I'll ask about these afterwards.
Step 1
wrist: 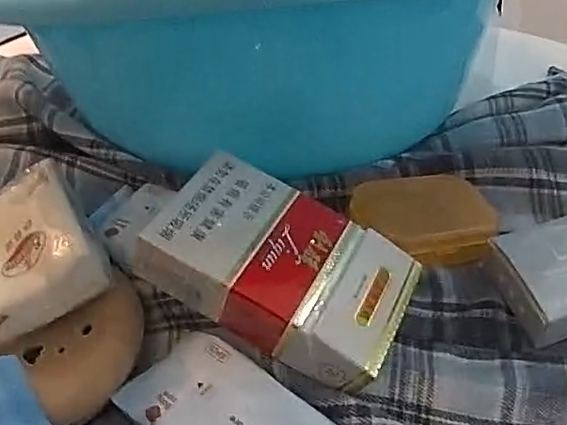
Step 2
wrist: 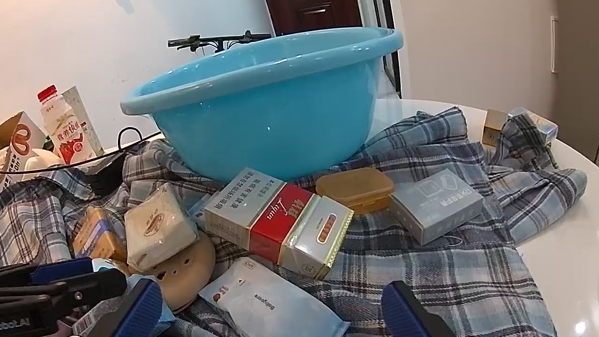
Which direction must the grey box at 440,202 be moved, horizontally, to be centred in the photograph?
Left.
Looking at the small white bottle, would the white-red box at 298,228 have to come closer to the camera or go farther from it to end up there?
Farther.
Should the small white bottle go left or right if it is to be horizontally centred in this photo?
Right.
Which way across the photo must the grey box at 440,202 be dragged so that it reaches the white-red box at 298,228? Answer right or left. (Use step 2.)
Left.
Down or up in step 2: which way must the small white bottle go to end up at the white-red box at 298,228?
Down.
